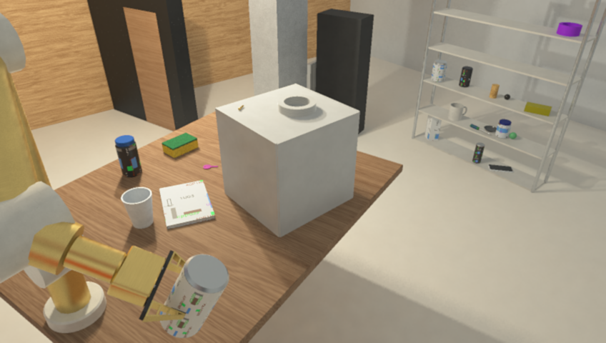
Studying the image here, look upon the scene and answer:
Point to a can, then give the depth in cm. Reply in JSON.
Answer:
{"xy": [195, 294], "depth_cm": 58.4}

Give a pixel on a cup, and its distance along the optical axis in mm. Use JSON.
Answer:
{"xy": [138, 210], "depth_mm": 1216}

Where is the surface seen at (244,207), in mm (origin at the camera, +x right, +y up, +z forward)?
(-179, -111, 1334)

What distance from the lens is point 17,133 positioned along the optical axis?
2.036 feet

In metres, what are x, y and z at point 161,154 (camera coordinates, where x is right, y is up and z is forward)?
(-0.530, 0.063, 1.625)

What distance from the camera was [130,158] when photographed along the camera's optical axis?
1.450m

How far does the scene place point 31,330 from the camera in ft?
5.737

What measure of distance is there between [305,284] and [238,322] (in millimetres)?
1010

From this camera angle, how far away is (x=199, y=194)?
4.546ft

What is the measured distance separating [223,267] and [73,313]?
0.546 metres

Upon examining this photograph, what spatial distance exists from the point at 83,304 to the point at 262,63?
1.856m

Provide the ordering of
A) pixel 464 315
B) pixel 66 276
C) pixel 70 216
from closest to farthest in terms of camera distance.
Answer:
pixel 70 216
pixel 66 276
pixel 464 315

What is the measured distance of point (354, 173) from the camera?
1341mm

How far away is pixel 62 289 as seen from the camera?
92.0 cm

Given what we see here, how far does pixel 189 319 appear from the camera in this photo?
0.614m

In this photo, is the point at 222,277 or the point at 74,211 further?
the point at 74,211

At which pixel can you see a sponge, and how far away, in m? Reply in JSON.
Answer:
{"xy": [180, 145], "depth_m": 1.603}

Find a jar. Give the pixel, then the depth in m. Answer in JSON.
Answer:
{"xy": [128, 156], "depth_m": 1.442}

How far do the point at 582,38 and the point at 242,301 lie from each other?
2143 millimetres

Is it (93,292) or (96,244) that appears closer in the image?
(96,244)

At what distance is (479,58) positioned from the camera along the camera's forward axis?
2595 mm
